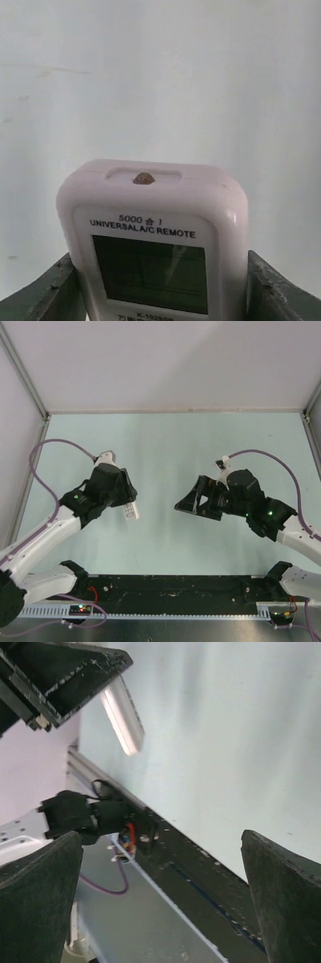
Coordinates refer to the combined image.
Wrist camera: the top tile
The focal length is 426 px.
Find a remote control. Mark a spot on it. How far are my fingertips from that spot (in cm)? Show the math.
Where the fingertips would meet: at (167, 263), depth ≈ 14.9 cm
Remote control: at (150, 297), depth ≈ 12.1 cm
Ahead = object depth − fingertip depth = 12.1 − 14.9 = -2.8 cm
Right of the fingertips ≈ -0.5 cm
Down from the fingertips ≈ 0.6 cm
Straight-line distance = √(ahead² + right² + down²) = √((-2.8)² + (-0.5)² + 0.6²) = 2.9 cm
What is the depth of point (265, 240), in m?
0.324
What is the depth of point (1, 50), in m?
0.247
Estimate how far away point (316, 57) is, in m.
0.327
